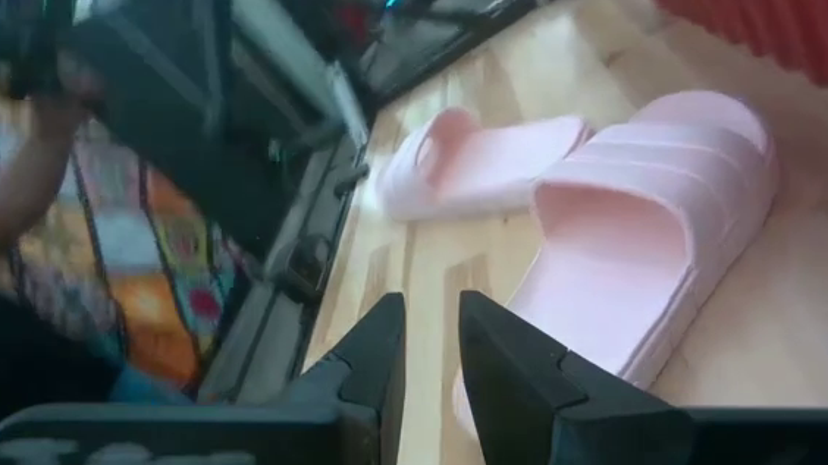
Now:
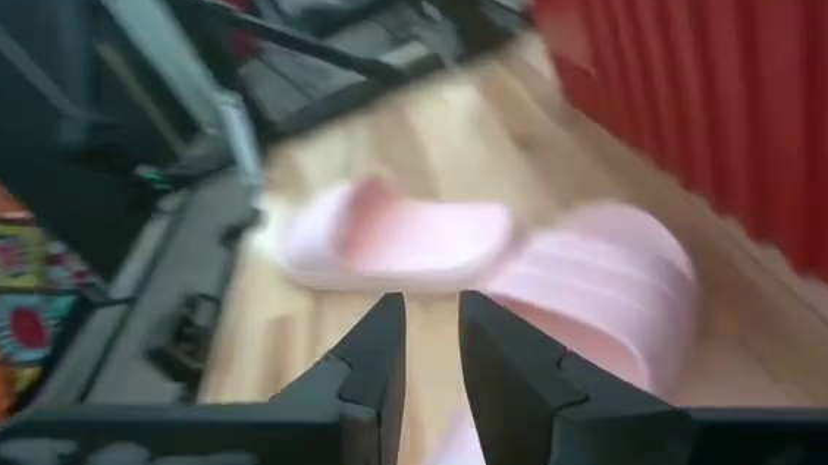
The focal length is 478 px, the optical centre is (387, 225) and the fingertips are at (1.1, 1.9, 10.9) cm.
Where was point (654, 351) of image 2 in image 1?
[699, 210]
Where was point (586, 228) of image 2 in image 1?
[652, 116]
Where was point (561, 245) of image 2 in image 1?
[617, 132]
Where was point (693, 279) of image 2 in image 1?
[765, 147]
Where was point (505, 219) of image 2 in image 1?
[580, 127]
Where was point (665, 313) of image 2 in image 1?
[718, 175]
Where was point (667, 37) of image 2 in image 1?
out of view
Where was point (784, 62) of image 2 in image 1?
out of view
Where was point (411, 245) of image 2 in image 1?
[491, 167]
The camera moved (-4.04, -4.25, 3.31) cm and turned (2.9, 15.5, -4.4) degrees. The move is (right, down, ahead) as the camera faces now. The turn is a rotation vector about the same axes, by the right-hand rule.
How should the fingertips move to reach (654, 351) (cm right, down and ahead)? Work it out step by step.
Same point in image 1: (699, 210)
Lens distortion: small
With the camera's turn undone = (699, 210) rotated by (-2.9, -15.5, 4.4) degrees = (539, 251)
Shift in x = 539 - 654 = -115 px
Pixels from centre = 539 - 387 = 152 px
Depth = (focal length * move right - pixels from centre * move ahead) / shift = (478 * (-4.04) - 152 * 3.31) / (-115) = (-1931.12 - 503.12) / (-115) = -2434.24 / (-115) = 21.2 cm
Right of the camera = (x - centre x) * depth / focal length = (654 - 387) * 21.2 / 478 = 11.8 cm
Down from the camera = (y - centre y) * depth / focal length = (351 - 225) * 21.2 / 478 = 5.6 cm
Offset = (right, down, depth) - fingertips = (11.8, 5.6, 21.2) - (1.1, 1.9, 10.9) = (10.7, 3.7, 10.3) cm
Between the fingers? no
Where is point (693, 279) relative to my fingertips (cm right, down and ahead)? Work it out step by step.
Same point in image 1: (765, 147)
Lens distortion: small
With the camera's turn undone = (765, 147) rotated by (-2.9, -15.5, 4.4) degrees = (590, 202)
Shift in x = 590 - 693 = -103 px
Pixels from centre = 590 - 387 = 203 px
Depth = (focal length * move right - pixels from centre * move ahead) / shift = (478 * (-4.04) - 203 * 3.31) / (-103) = (-1931.12 - 671.93) / (-103) = -2603.05 / (-103) = 25.3 cm
Right of the camera ≈ 16.4 cm
Down from the camera ≈ 2.9 cm
Offset = (right, down, depth) - fingertips = (16.4, 2.9, 25.3) - (1.1, 1.9, 10.9) = (15.3, 1.0, 14.4) cm
Between the fingers? no
